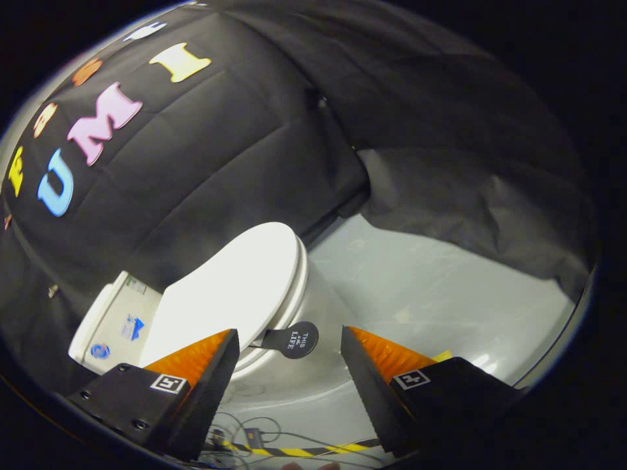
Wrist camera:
* **depth at point (189, 190):** 659 mm
* **the pale glossy floor at (429, 286) depth from viewpoint:** 516 mm
* **point (370, 96) depth estimate:** 513 mm
* **point (362, 108) farther than point (445, 128) by:** 157 mm
* **proximity winner point (362, 175) vs point (312, 119):** Point (312, 119)
* **measured depth of point (306, 224):** 890 mm
* **point (362, 175) distance from the pale glossy floor at (429, 286):** 580 mm
* **point (370, 96) → point (306, 224) length:** 619 mm
